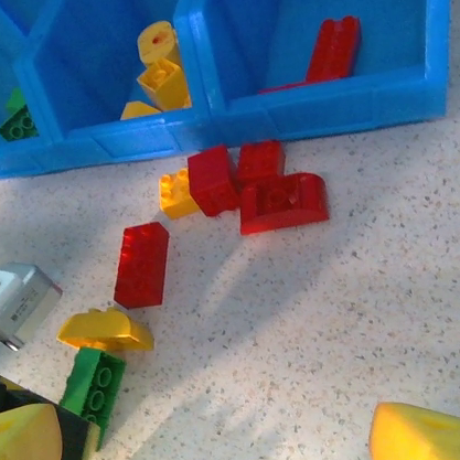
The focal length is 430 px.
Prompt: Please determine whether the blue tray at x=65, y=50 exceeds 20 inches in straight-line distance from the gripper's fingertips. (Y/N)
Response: N

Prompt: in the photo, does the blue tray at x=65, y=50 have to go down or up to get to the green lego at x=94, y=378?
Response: down

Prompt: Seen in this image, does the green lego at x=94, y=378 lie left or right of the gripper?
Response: left

